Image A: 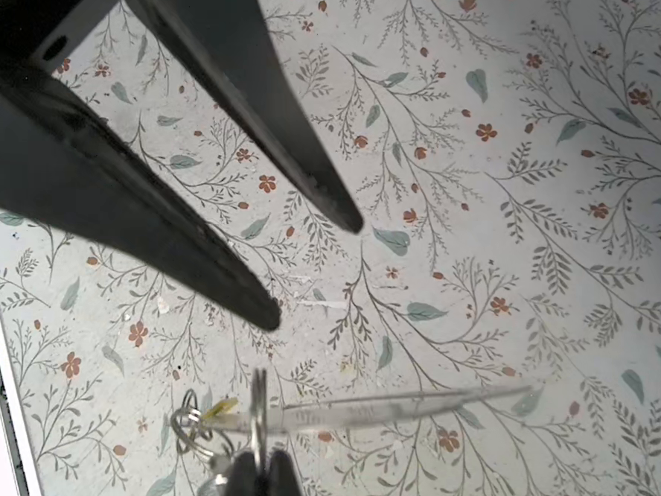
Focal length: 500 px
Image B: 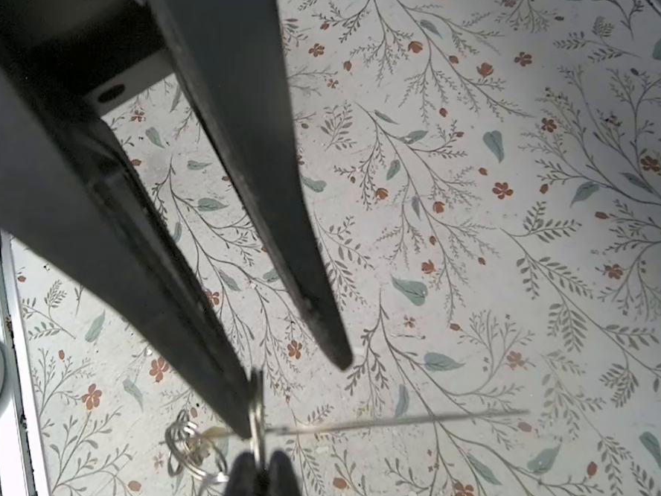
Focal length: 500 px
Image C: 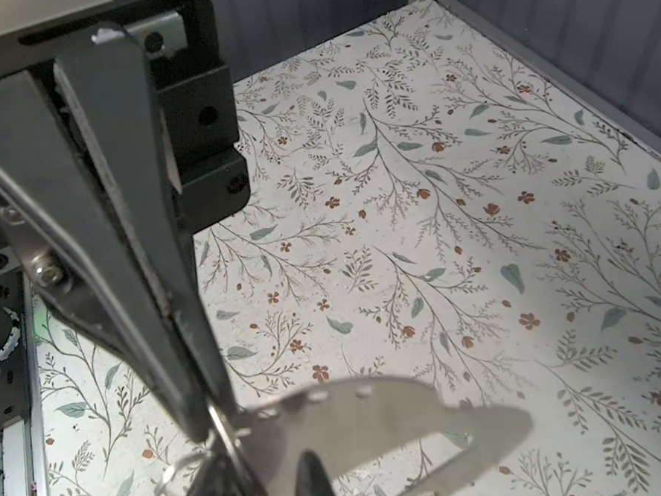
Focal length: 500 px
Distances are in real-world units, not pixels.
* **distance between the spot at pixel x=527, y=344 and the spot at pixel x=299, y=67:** 49.1 cm
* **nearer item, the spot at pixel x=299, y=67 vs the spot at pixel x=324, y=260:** the spot at pixel x=324, y=260
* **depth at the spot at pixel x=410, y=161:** 62.9 cm
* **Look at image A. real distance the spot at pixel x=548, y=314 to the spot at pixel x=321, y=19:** 32.4 cm
